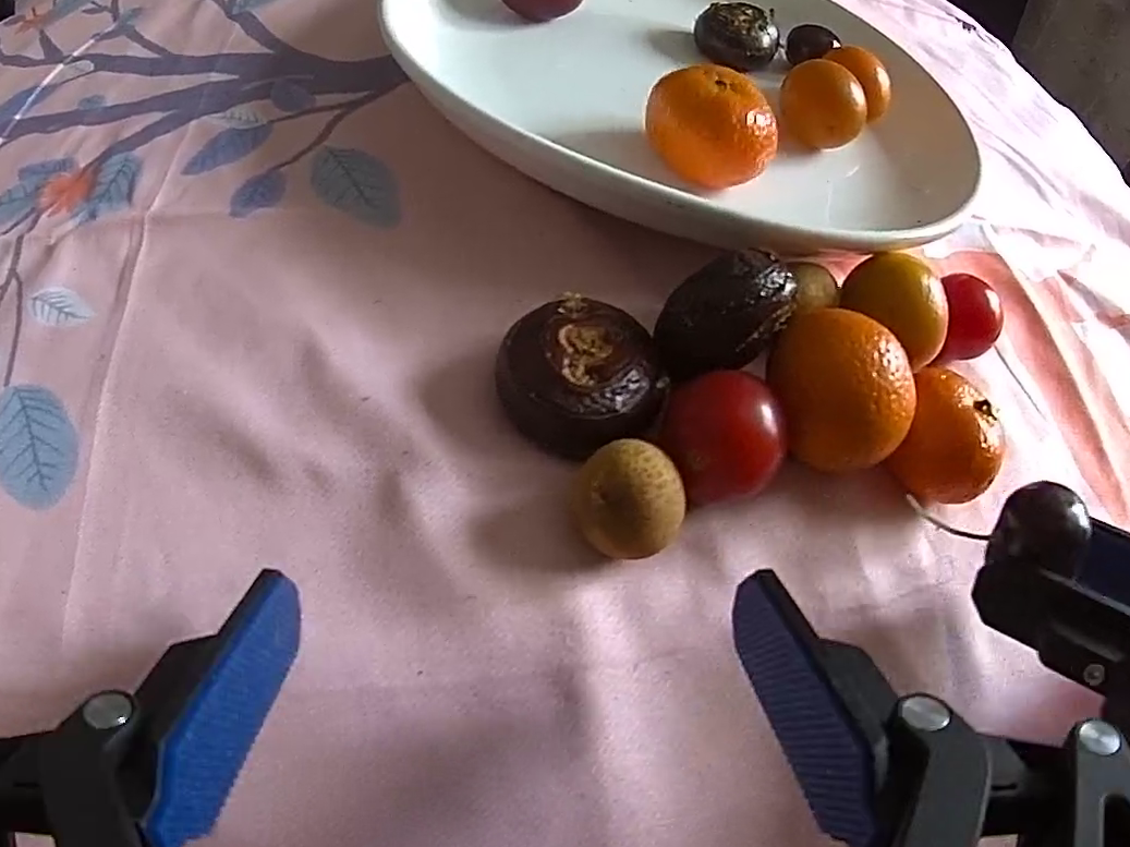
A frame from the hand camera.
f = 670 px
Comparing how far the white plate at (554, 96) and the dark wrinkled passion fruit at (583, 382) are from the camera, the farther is the white plate.
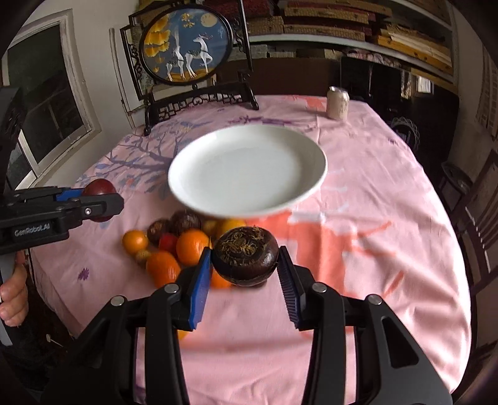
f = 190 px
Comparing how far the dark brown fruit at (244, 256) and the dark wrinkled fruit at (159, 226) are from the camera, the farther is the dark wrinkled fruit.
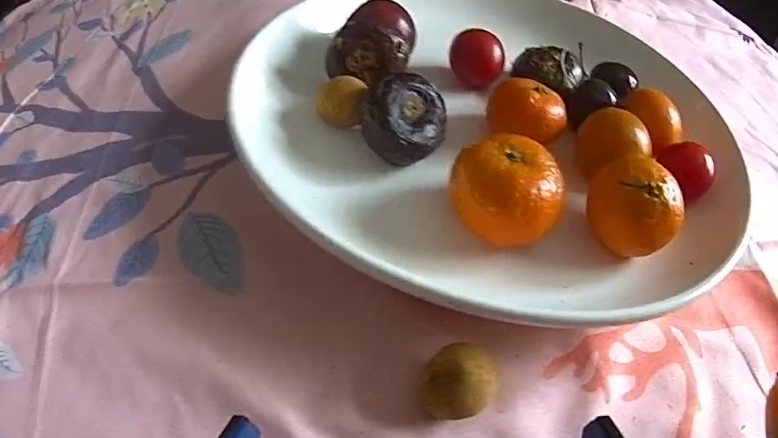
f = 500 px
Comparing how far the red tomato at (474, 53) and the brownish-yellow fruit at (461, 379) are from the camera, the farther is the red tomato.
